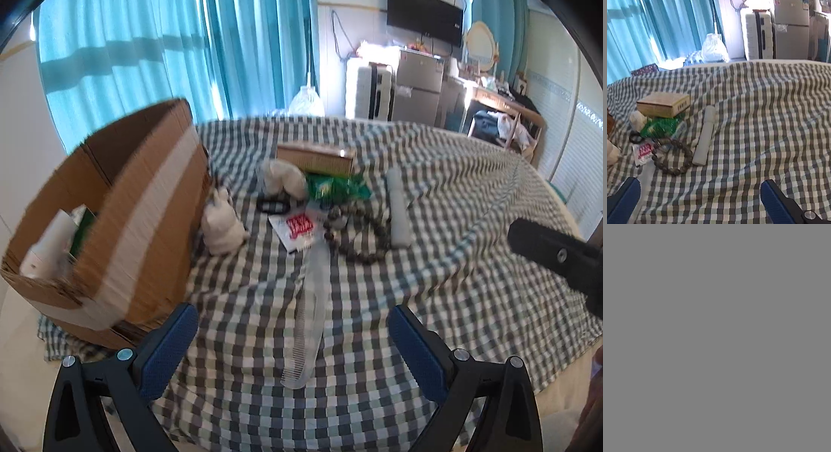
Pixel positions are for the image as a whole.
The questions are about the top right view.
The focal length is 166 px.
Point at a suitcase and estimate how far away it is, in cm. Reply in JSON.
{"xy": [757, 35], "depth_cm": 133.6}
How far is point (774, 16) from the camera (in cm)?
115.6
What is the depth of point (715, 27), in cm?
170.6
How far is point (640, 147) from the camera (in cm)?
34.7
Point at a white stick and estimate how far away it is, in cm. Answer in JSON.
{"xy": [705, 139], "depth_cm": 30.6}
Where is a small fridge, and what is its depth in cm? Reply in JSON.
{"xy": [791, 27], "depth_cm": 118.6}
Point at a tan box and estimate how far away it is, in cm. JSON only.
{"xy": [662, 106], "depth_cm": 33.0}
